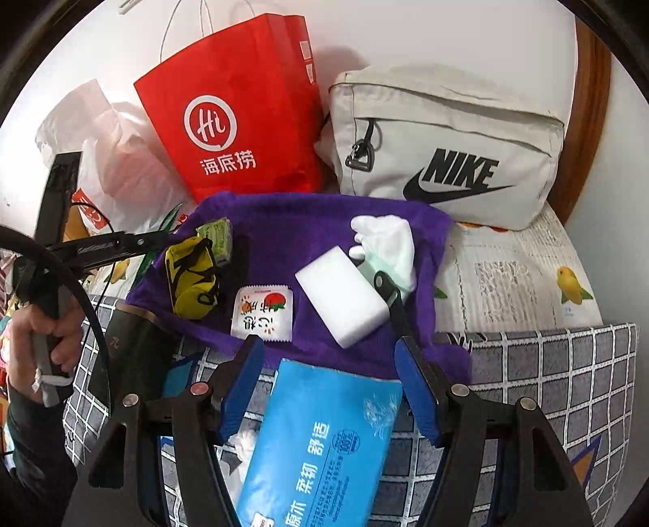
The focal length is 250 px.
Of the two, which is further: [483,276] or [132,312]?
[483,276]

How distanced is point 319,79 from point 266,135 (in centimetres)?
15.7

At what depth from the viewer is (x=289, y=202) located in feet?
1.06

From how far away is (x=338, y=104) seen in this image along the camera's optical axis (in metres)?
0.25

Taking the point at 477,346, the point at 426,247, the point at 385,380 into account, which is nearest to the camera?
the point at 385,380

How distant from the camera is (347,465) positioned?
0.12 m

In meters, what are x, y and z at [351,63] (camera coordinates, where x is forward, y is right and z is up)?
(0.281, 0.034, 0.329)

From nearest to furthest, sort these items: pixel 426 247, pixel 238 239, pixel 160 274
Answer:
pixel 426 247 → pixel 160 274 → pixel 238 239

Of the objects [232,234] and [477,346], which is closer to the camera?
[477,346]

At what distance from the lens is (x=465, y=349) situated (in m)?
0.20

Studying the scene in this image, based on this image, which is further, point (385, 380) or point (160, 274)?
point (160, 274)

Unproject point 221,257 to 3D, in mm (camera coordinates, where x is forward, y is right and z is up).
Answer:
(292, -135, 23)

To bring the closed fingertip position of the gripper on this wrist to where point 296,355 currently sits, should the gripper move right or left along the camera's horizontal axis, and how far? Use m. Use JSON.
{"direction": "left", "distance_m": 0.028}

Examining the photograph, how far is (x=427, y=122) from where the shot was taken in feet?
0.73

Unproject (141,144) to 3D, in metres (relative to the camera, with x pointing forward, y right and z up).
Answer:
(0.307, -0.339, 0.237)

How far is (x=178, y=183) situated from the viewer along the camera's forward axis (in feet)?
1.20

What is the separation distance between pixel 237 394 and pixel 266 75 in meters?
0.29

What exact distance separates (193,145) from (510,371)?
466 millimetres

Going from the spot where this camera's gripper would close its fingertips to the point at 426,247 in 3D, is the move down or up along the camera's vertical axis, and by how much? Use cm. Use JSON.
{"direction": "up", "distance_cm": 6.5}

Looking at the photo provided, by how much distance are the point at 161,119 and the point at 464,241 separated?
452mm

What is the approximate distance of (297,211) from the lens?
329mm

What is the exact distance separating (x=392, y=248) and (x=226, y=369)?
0.17 meters

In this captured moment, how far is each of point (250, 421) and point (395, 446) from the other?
13.1 centimetres

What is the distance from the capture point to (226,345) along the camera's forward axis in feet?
0.68

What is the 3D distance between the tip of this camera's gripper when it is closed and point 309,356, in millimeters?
72

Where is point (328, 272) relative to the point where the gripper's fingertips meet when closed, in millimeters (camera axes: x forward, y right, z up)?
(96, -2, 40)

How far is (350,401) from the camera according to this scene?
0.14m
